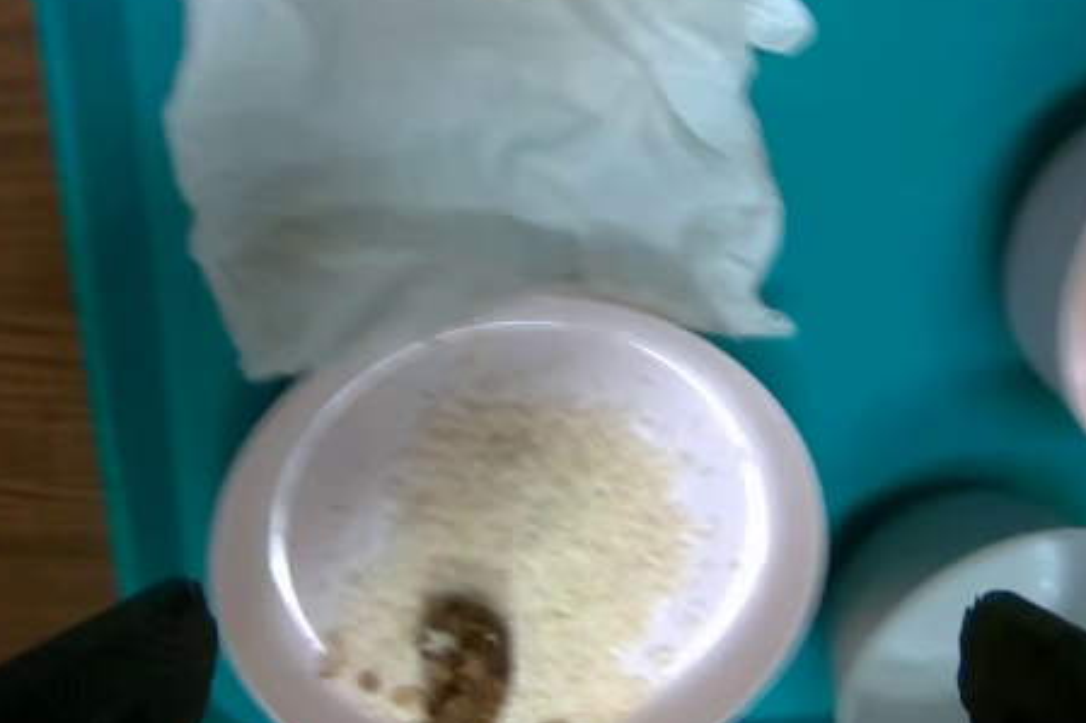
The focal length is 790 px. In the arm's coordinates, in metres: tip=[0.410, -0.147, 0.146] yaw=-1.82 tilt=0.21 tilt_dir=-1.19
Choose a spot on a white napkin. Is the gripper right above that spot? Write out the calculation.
White napkin: at (463, 122)
Spot straight below the gripper: (509, 316)
Offset right in the picture: about -0.010 m
Offset up in the picture: about 0.051 m
Picture right, in the arm's axes = (cos(yaw), sin(yaw)) = (cos(-1.82), sin(-1.82)) = (-0.247, -0.969)
Picture up, in the arm's axes = (-sin(yaw), cos(yaw)) = (0.969, -0.247)
Move = offset right * picture right + offset up * picture up = -0.010 * (-0.247, -0.969) + 0.051 * (0.969, -0.247) = (0.052, -0.003) m
New position = tip + move = (0.410, -0.147) + (0.052, -0.003) = (0.462, -0.150) m
Distance to move = sqrt(0.052^2 + (-0.003)^2) = 0.052 m
Lined up (within 0.02 m)? 0.052 >= 0.02, so no
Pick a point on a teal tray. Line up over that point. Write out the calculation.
Teal tray: at (1012, 13)
Spot straight below the gripper: (509, 316)
Offset right in the picture: about 0.146 m
Offset up in the picture: about 0.080 m
Picture right, in the arm's axes = (cos(yaw), sin(yaw)) = (cos(-1.82), sin(-1.82)) = (-0.247, -0.969)
Picture up, in the arm's axes = (-sin(yaw), cos(yaw)) = (0.969, -0.247)
Move = offset right * picture right + offset up * picture up = 0.146 * (-0.247, -0.969) + 0.080 * (0.969, -0.247) = (0.041, -0.161) m
New position = tip + move = (0.410, -0.147) + (0.041, -0.161) = (0.451, -0.308) m
Distance to move = sqrt(0.041^2 + (-0.161)^2) = 0.166 m
Lined up to begin with (within 0.02 m)? 0.166 >= 0.02, so no
